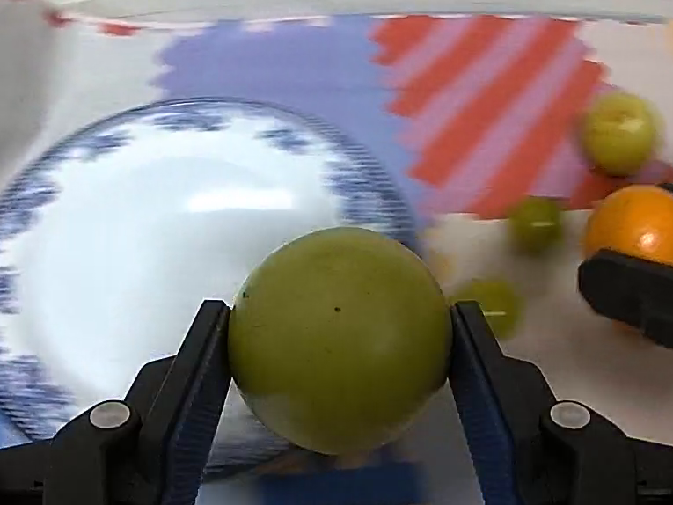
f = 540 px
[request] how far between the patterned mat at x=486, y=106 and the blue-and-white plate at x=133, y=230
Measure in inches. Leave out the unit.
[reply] 8.9
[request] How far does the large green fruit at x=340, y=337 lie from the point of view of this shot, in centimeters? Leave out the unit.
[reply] 9.7
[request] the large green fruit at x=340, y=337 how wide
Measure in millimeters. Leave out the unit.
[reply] 48
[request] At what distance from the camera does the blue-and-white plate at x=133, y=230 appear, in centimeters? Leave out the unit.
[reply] 26.2
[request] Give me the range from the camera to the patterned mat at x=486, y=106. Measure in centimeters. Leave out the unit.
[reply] 34.0
